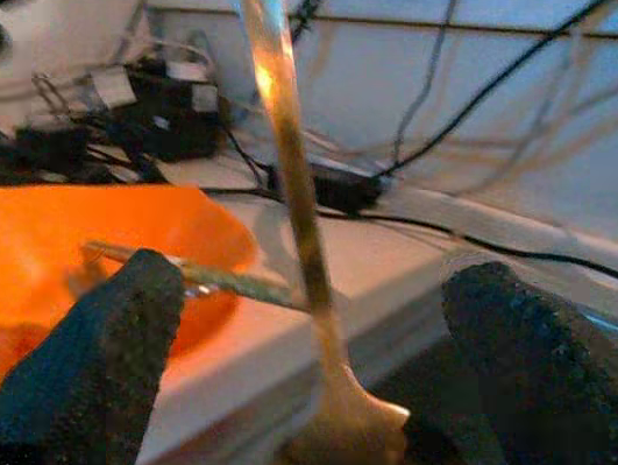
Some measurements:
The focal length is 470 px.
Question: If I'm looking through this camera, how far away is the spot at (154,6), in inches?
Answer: Roughly 29.2 in from the viewpoint.

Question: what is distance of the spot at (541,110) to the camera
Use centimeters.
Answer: Close to 41.8 cm.

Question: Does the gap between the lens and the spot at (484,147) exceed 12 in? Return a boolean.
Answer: True

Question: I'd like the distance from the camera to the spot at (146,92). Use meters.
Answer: Somewhere near 0.634 m.

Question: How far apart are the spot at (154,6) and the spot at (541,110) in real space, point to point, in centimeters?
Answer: Roughly 61.4 cm.

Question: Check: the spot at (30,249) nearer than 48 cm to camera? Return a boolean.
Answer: True

